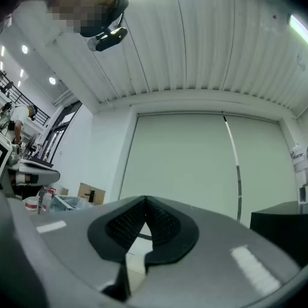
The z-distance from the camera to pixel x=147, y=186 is 1.24m.
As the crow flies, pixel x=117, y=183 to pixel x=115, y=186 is 0.06m.
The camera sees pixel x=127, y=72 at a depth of 1.25m.
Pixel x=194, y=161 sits 1.26m from the camera.
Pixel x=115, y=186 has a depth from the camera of 1.18m.
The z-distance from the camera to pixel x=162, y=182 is 1.23m.
